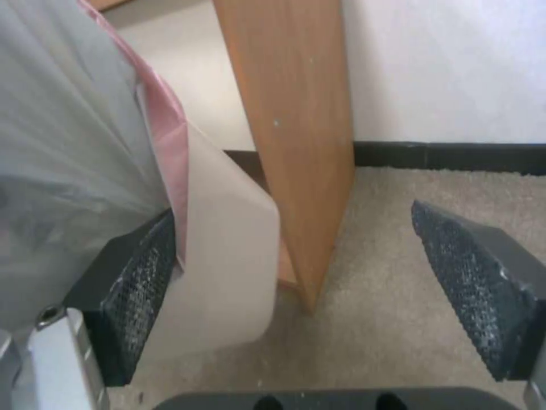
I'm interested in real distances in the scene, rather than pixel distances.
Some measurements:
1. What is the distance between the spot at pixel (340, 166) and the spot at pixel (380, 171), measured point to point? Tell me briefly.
My estimate is 0.133 metres.
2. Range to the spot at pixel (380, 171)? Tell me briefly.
The camera is 0.658 metres from the spot at pixel (380, 171).
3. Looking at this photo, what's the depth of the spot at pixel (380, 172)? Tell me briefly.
Somewhere near 0.658 metres.
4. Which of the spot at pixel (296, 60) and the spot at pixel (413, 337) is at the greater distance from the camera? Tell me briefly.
The spot at pixel (413, 337).
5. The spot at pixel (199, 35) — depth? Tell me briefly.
The depth is 0.280 metres.
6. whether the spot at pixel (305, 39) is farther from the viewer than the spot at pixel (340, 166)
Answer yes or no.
no
